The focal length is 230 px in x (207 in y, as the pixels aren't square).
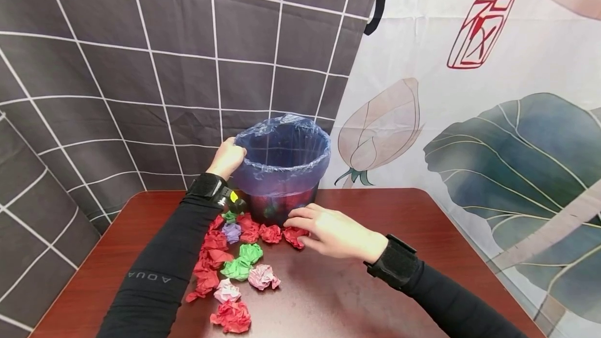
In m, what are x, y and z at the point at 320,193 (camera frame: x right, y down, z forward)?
(0.072, 0.097, 0.805)

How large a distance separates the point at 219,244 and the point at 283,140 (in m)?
0.34

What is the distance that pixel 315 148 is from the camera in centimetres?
61.8

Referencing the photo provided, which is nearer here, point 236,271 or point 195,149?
point 236,271

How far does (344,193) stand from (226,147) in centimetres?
48.0

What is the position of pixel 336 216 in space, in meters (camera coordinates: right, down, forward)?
(0.063, 0.093, 0.401)

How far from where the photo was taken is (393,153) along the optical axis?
71.6 centimetres

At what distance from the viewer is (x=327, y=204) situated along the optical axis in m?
0.75

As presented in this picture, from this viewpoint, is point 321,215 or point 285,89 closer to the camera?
point 321,215

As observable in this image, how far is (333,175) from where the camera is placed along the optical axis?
770 millimetres

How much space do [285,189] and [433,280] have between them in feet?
1.03

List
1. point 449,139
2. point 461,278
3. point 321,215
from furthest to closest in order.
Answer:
1. point 449,139
2. point 461,278
3. point 321,215

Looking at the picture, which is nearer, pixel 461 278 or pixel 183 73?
pixel 183 73

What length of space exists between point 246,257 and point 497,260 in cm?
66.0

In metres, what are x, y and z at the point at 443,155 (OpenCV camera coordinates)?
(0.454, -0.046, 0.729)

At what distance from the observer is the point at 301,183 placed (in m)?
0.51

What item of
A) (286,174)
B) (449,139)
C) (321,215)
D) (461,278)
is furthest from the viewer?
(449,139)

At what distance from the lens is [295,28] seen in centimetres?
47.4

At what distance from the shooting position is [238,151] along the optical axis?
0.46 meters

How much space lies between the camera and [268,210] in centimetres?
59.0

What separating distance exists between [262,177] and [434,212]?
0.59 meters

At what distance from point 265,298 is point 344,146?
0.49 metres

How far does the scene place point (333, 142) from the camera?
2.239ft
